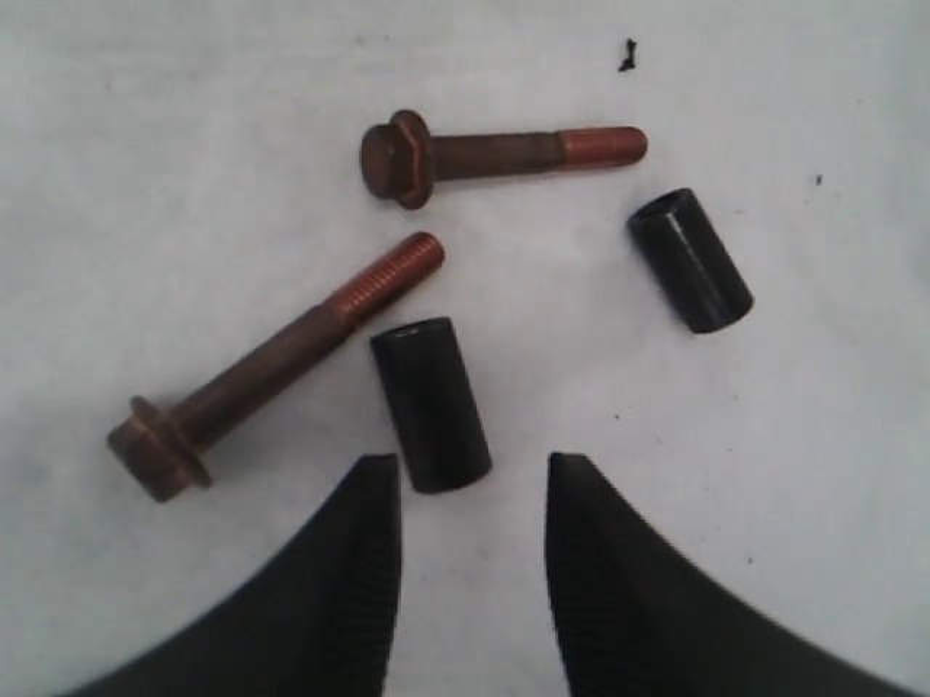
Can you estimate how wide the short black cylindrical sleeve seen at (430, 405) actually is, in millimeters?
Approximately 17 mm.
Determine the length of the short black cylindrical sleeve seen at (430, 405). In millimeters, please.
I'd guess 34 mm.
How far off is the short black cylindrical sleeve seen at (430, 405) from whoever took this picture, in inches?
Approximately 5.6 in.
